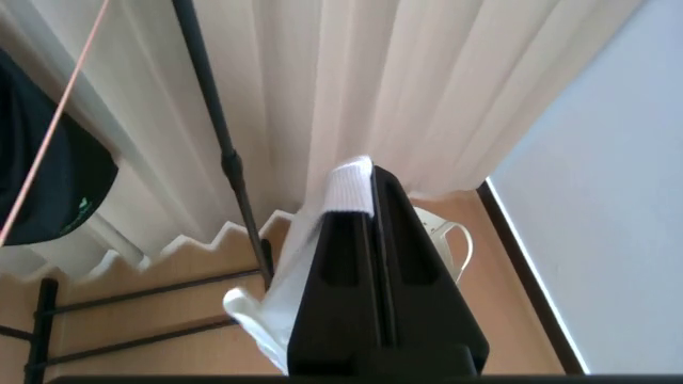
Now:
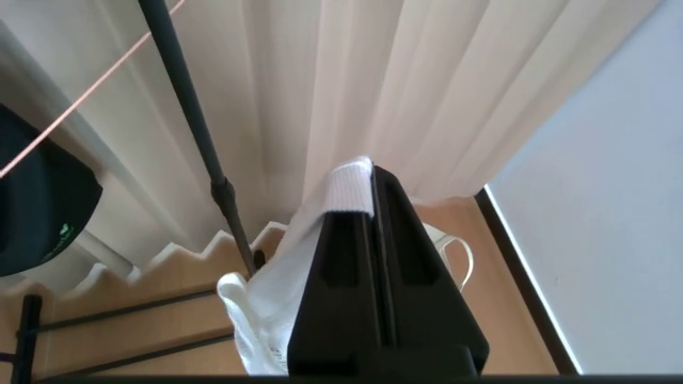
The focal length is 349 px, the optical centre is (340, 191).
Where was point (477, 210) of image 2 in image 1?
[479, 203]
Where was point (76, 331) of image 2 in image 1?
[90, 314]
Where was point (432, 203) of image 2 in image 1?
[435, 197]
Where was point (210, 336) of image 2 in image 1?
[218, 320]
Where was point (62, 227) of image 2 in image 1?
[81, 201]
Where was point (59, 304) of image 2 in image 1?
[74, 288]
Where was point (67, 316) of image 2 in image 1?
[82, 299]
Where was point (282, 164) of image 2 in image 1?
[287, 152]
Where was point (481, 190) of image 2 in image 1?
[483, 183]
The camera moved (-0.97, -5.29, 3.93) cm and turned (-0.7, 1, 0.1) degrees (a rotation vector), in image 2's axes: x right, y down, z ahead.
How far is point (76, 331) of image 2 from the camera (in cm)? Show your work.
In image 1: (90, 314)
Lens distortion: small
Without the rotation = (90, 314) rotated by (0.7, -1, -0.1) degrees = (82, 311)
Parallax in y = 311 - 331 = -20 px
Pixels from centre = 311 - 191 = 120 px
Depth = (focal length * move down - pixels from centre * move ahead) / parallax = (349 * (-5.29) - 120 * 3.93) / (-20) = (-1846.21 - 471.6) / (-20) = -2317.81 / (-20) = 115.9 cm
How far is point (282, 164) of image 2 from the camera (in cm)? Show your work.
In image 1: (287, 152)
Lens distortion: small
Without the rotation = (287, 152) rotated by (0.7, -1, -0.1) degrees = (281, 148)
Parallax in y = 148 - 164 = -16 px
Pixels from centre = 148 - 191 = -43 px
Depth = (focal length * move down - pixels from centre * move ahead) / parallax = (349 * (-5.29) - (-43) * 3.93) / (-16) = (-1846.21 - (-168.99)) / (-16) = -1677.22 / (-16) = 104.8 cm
